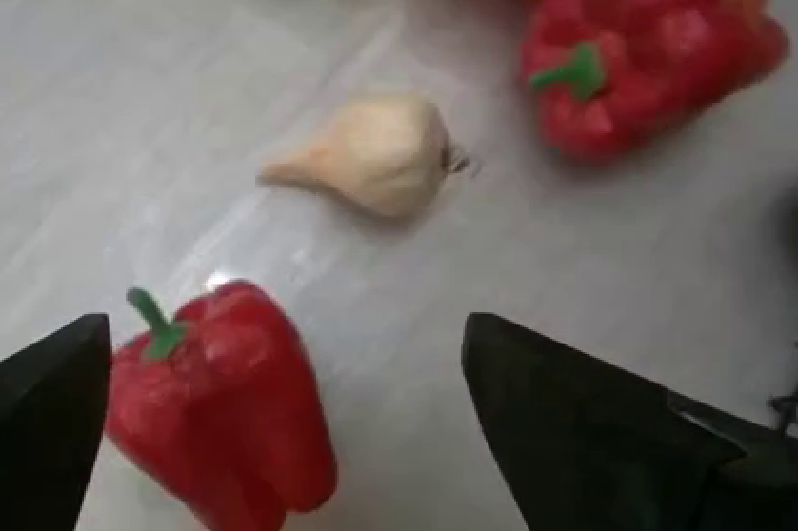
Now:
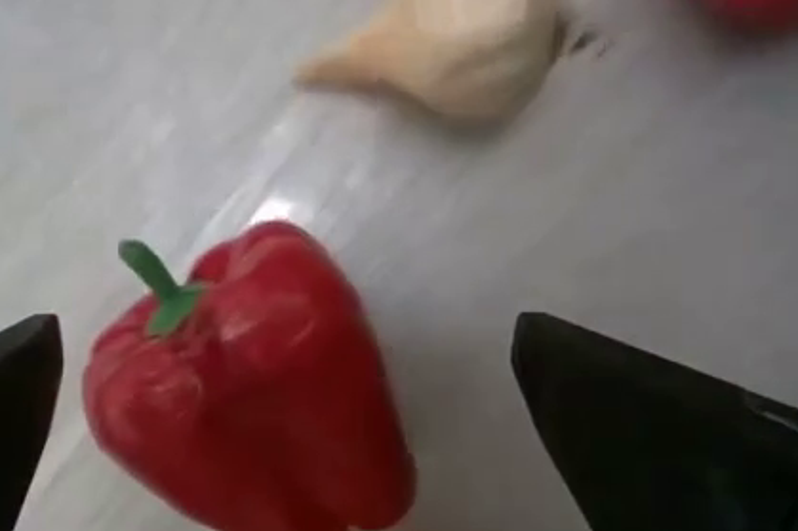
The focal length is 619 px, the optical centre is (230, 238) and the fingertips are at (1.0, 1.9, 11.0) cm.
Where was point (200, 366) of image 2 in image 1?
[188, 376]
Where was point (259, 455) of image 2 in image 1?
[228, 438]
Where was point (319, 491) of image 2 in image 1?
[268, 476]
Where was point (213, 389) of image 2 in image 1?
[195, 393]
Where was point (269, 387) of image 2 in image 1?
[236, 393]
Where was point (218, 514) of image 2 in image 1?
[191, 492]
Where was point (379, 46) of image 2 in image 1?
[320, 158]
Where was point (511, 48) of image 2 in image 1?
[410, 169]
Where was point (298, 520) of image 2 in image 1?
[250, 499]
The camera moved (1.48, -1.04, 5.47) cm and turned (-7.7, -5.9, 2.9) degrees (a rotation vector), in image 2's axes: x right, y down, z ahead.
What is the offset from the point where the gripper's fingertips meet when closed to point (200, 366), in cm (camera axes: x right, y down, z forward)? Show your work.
Same point in image 1: (188, 376)
Lens distortion: small
With the camera's turn undone = (188, 376) rotated by (7.7, 5.9, -2.9) degrees = (257, 291)
Parallax in y = 291 - 366 = -75 px
Pixels from centre = 291 - 238 = 53 px
Depth = (focal length * move down - pixels from centre * move ahead) / parallax = (619 * (-1.04) - 53 * 5.47) / (-75) = (-643.76 - 289.91) / (-75) = -933.67 / (-75) = 12.4 cm
Right of the camera = (x - centre x) * depth / focal length = (200 - 230) * 12.4 / 619 = -0.6 cm
Down from the camera = (y - centre y) * depth / focal length = (366 - 238) * 12.4 / 619 = 2.6 cm
From the fingertips = (right, down, depth) - fingertips = (-0.6, 2.6, 12.4) - (1.0, 1.9, 11.0) = (-1.6, 0.7, 1.4) cm
If I closed now, would that point be between the fingertips? maybe
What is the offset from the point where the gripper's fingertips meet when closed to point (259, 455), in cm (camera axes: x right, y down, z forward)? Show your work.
Same point in image 1: (228, 438)
Lens distortion: small
With the camera's turn undone = (228, 438) rotated by (7.7, 5.9, -2.9) degrees = (299, 349)
Parallax in y = 349 - 455 = -106 px
Pixels from centre = 349 - 238 = 111 px
Depth = (focal length * move down - pixels from centre * move ahead) / parallax = (619 * (-1.04) - 111 * 5.47) / (-106) = (-643.76 - 607.17) / (-106) = -1250.93 / (-106) = 11.8 cm
Right of the camera = (x - centre x) * depth / focal length = (259 - 230) * 11.8 / 619 = 0.6 cm
Down from the camera = (y - centre y) * depth / focal length = (455 - 238) * 11.8 / 619 = 4.1 cm
From the fingertips = (right, down, depth) - fingertips = (0.6, 4.1, 11.8) - (1.0, 1.9, 11.0) = (-0.4, 2.2, 0.8) cm
If I closed now, would that point be between the fingertips? no
